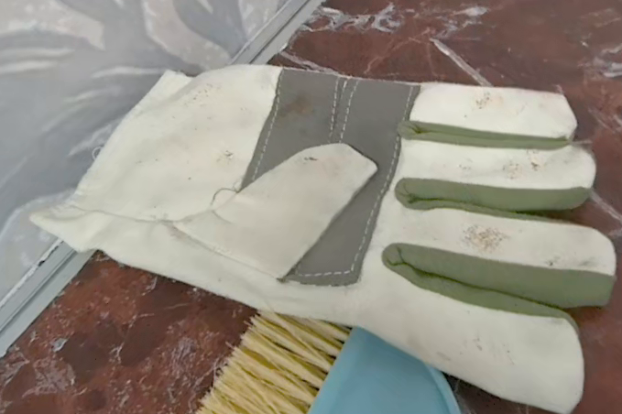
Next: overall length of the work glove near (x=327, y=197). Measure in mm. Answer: That's around 254 millimetres.
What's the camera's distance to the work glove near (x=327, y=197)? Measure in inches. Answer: It's 11.0 inches away.
